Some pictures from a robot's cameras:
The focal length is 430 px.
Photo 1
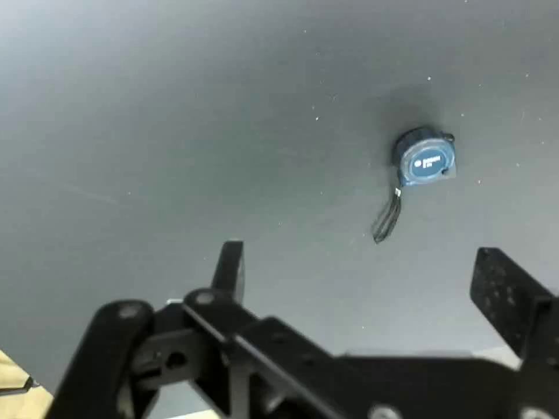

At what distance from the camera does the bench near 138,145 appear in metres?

0.480

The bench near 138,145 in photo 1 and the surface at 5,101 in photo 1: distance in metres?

0.138

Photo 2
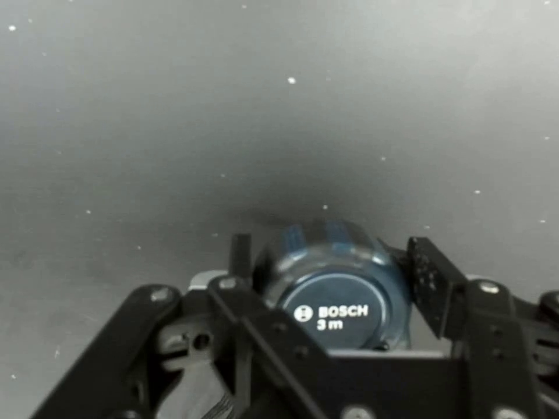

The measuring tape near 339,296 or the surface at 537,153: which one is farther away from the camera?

surface at 537,153

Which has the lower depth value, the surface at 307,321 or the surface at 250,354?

surface at 250,354

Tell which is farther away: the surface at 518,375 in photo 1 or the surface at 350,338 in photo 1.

surface at 350,338 in photo 1

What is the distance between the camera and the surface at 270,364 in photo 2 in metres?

0.086

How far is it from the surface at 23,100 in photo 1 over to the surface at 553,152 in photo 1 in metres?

0.592

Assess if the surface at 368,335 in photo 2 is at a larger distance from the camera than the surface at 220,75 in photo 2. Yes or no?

no

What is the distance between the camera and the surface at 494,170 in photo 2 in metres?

0.203

